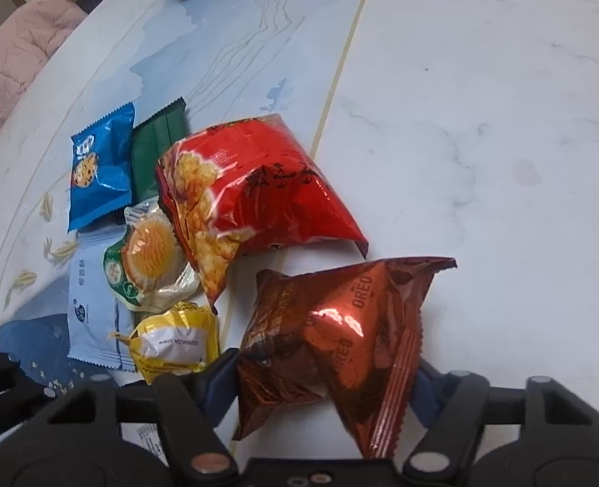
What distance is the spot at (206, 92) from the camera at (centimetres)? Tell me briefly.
The z-distance from the camera to the spot at (206, 92) is 27.7 centimetres.

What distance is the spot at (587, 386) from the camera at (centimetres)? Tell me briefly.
The z-distance from the camera to the spot at (587, 386) is 13.4 centimetres.

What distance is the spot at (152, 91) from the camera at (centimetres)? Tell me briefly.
The z-distance from the camera to the spot at (152, 91) is 29.8 centimetres.

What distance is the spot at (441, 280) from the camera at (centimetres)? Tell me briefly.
The z-distance from the camera to the spot at (441, 280) is 17.6 centimetres.

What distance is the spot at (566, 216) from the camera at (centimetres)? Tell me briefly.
The z-distance from the camera to the spot at (566, 216) is 17.2 centimetres.

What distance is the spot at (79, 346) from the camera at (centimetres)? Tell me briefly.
The z-distance from the camera to the spot at (79, 346) is 20.4 centimetres.

